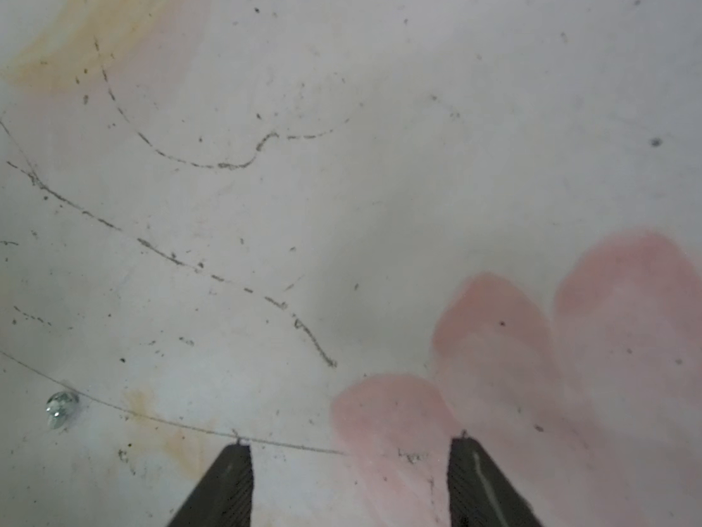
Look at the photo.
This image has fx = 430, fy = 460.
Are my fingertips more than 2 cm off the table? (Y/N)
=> Y.
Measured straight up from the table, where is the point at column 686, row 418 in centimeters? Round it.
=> 0
